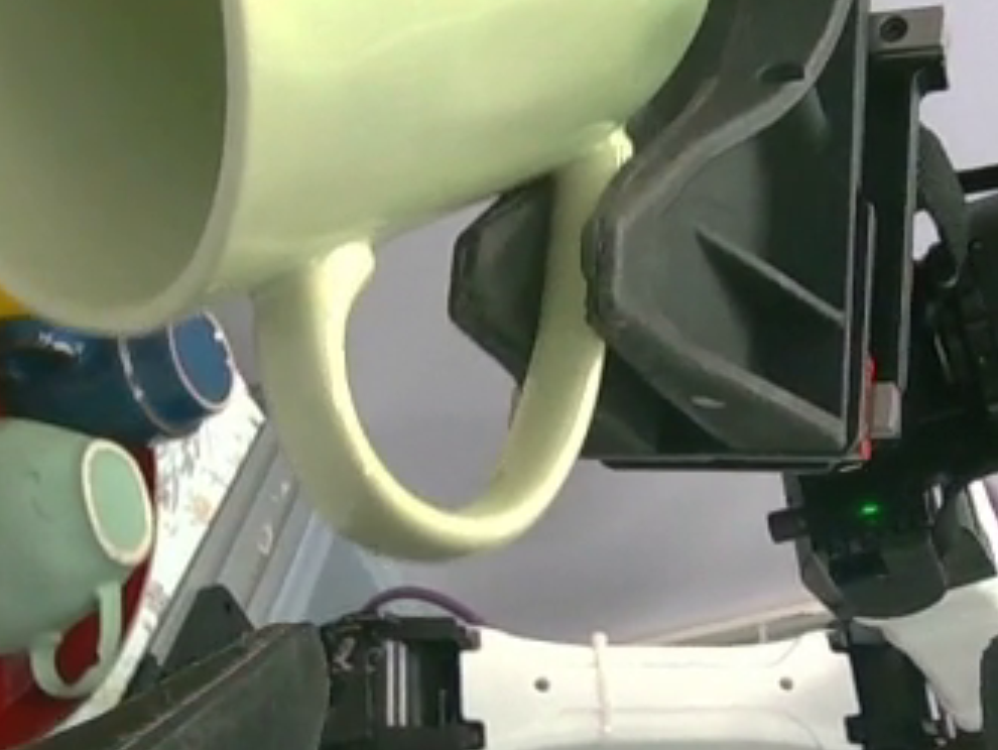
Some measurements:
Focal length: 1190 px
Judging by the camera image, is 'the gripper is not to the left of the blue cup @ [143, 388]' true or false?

True.

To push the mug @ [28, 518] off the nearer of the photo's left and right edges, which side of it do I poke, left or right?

Right.

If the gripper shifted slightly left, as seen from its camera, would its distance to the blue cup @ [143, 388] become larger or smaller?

Smaller.

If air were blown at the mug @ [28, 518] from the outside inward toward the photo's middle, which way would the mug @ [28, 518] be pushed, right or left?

Right.

